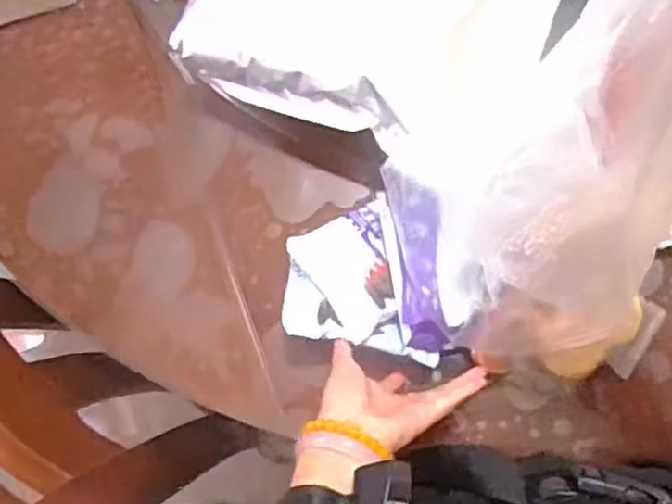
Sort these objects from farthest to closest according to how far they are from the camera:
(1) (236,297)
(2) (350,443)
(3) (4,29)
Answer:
1. (3) (4,29)
2. (1) (236,297)
3. (2) (350,443)

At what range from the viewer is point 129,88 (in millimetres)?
725

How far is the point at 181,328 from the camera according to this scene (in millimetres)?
656

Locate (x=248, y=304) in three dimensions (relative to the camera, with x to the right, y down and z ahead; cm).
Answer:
(-7.9, 4.9, 66.4)

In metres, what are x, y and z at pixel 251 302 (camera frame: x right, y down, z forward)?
(-0.076, 0.047, 0.665)

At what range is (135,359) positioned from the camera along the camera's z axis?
2.116 feet

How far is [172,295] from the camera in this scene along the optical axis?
0.666 m

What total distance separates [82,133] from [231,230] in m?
0.176

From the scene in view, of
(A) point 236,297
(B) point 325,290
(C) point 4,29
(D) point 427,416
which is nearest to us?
(D) point 427,416

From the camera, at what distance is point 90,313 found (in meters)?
0.665

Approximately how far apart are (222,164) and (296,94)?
0.117 meters

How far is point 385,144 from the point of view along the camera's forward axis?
0.600 meters

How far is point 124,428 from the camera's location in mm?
666

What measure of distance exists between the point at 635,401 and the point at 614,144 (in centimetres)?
32.0

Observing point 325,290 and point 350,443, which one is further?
point 325,290

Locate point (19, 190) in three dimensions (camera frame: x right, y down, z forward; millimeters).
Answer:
(-294, -57, 694)

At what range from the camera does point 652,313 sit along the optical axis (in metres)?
0.617

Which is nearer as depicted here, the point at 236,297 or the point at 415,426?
the point at 415,426

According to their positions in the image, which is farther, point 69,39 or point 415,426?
point 69,39

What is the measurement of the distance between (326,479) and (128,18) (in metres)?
0.516

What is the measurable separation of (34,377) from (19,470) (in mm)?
141

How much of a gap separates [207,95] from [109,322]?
23.3 centimetres

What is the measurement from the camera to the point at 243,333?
66.0 centimetres
